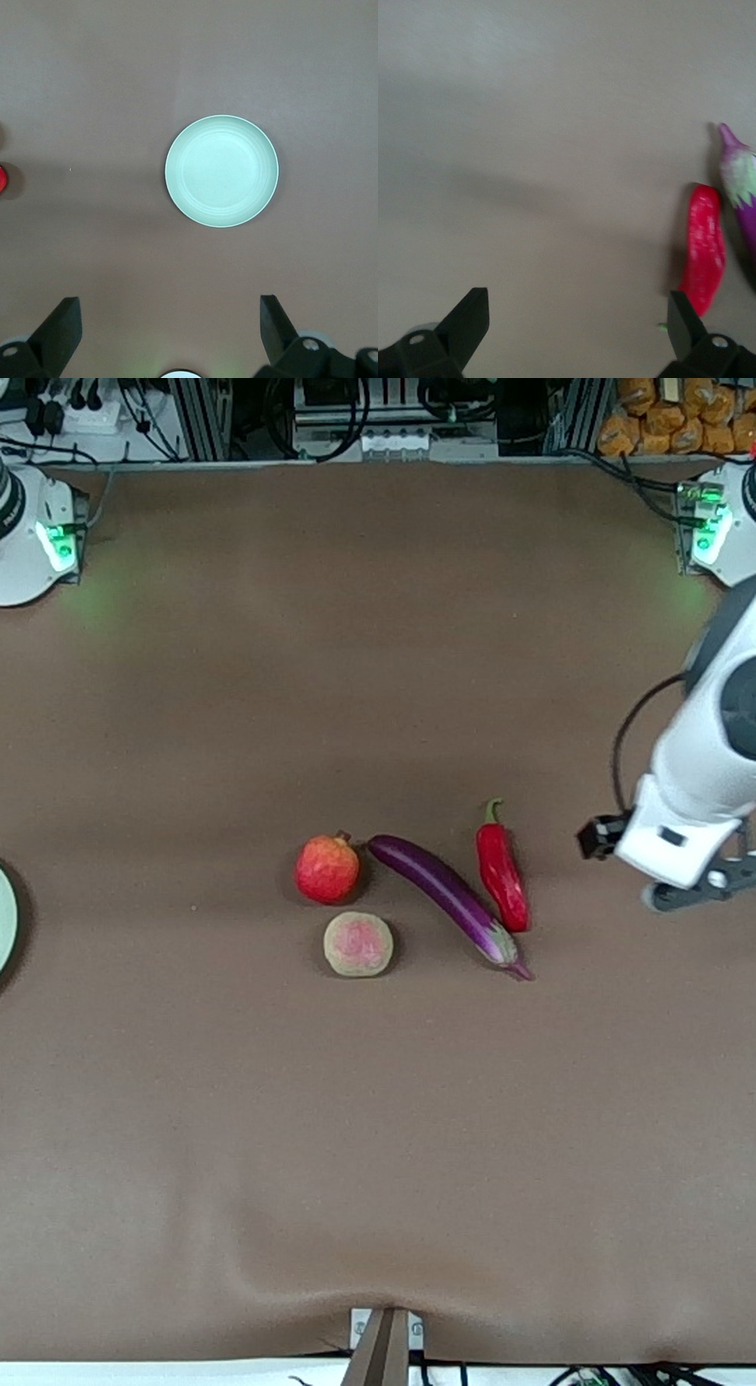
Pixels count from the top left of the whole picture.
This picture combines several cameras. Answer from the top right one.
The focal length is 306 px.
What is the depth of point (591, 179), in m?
0.312
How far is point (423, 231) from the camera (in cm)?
34.0
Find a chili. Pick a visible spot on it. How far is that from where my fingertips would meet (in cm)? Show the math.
Where the fingertips would meet: at (578, 307), depth ≈ 16.4 cm
Chili: at (704, 249), depth ≈ 29.1 cm
Forward = object depth - fingertip depth = 29.1 - 16.4 = 12.7 cm
Right of the fingertips ≈ 11.2 cm
Down from the fingertips ≈ -0.8 cm
Total distance = √(forward² + right² + down²) = √(12.7² + 11.2² + (-0.8)²) = 17.0 cm
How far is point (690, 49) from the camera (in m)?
0.274
